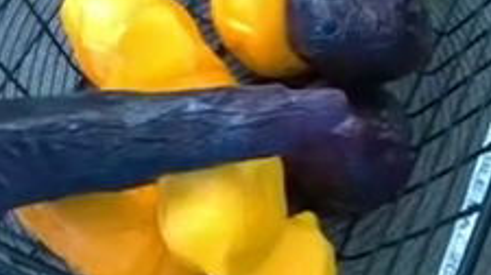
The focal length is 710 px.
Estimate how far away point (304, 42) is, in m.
0.297
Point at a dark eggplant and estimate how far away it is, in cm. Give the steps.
Location: (3, 156)
Endpoints: (110, 92), (121, 188)
Span in pixels = √((121 − 110)² + (188 − 92)²) = 97 px
Physical span ≈ 3.4 cm
Depth = focal length × physical span / span in pixels = 710 × 3.4 / 97 = 24.9 cm
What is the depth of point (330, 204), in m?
0.321
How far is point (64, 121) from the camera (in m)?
0.246
